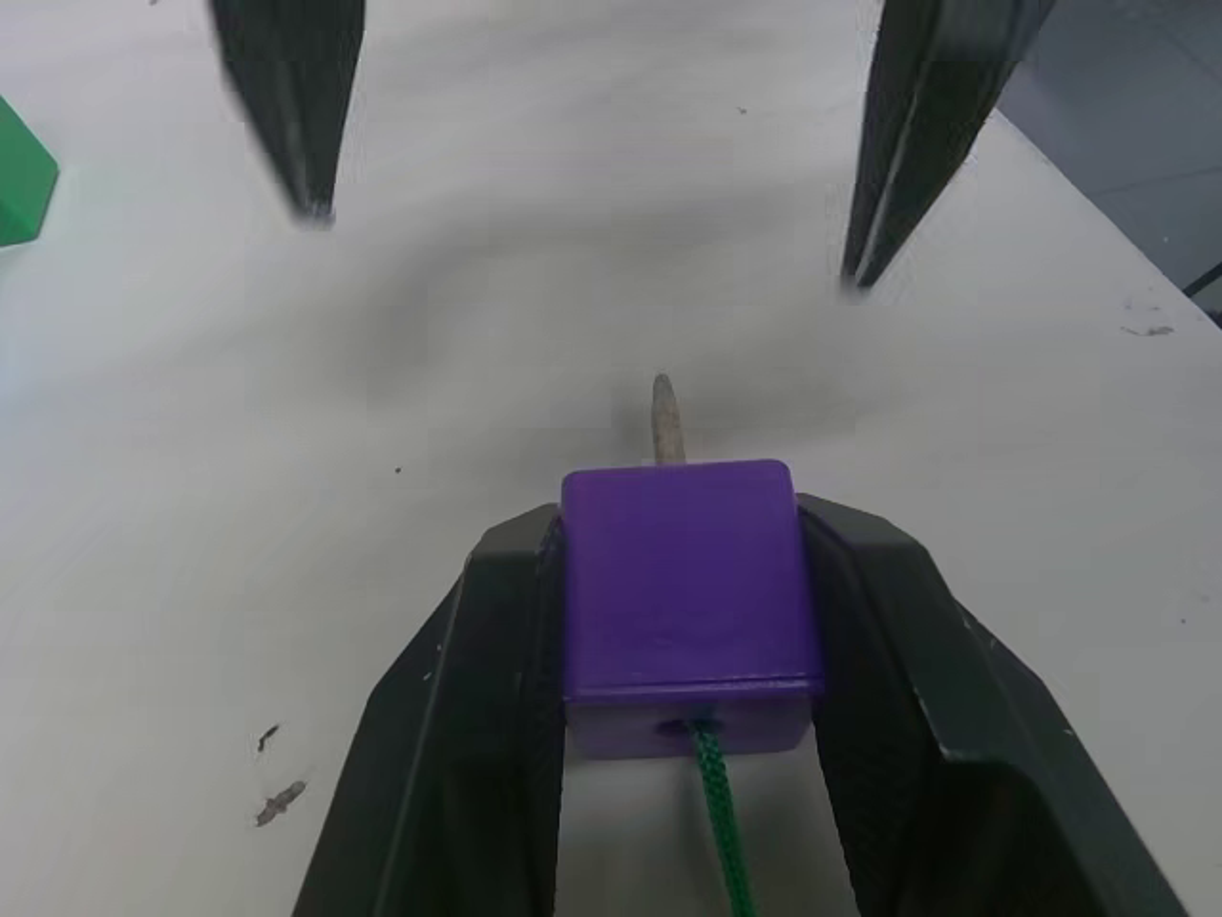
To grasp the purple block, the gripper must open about 2.7 cm.
